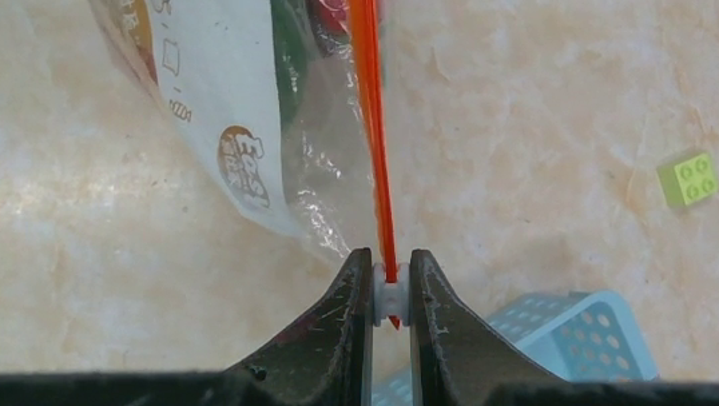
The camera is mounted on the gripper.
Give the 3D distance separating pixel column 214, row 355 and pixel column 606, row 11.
about 0.373 metres
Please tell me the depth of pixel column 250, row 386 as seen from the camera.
about 0.034 metres
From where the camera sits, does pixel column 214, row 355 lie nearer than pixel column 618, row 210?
yes
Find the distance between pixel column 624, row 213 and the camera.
about 0.426 metres
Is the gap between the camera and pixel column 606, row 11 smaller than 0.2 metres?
no
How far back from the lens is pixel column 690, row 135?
about 0.444 metres
